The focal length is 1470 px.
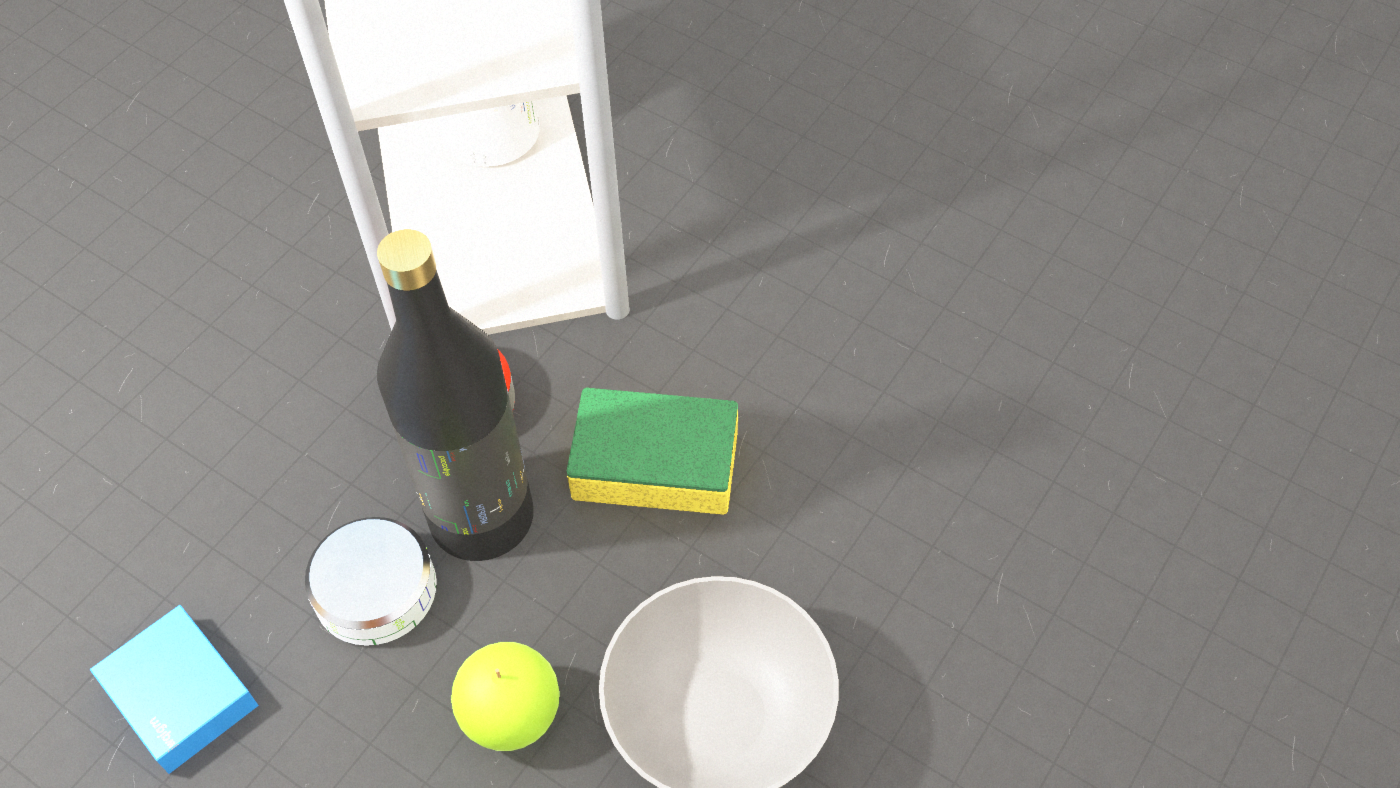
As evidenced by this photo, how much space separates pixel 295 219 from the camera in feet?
3.998

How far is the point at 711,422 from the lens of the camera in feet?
3.464

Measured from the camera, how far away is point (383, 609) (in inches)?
38.73

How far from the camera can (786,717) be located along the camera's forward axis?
3.167ft

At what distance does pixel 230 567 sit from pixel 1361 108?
3.280 feet

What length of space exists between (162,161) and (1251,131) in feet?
3.048

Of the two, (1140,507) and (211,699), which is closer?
(211,699)

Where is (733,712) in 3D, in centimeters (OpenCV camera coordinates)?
(2.2, 21.0, 97.2)

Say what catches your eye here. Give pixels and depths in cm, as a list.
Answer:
- can (371, 581): 99.5 cm
- bottle (450, 410): 88.5 cm

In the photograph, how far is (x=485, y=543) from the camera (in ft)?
3.353

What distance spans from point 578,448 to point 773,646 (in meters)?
0.198

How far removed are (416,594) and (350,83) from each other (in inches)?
13.40

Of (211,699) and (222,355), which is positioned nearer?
(211,699)

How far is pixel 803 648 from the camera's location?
3.172 feet

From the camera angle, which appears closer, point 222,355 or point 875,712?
point 875,712

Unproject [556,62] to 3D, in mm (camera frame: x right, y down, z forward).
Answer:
(-94, -217, 964)

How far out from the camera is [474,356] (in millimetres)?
882

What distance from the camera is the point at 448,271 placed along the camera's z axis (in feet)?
3.853
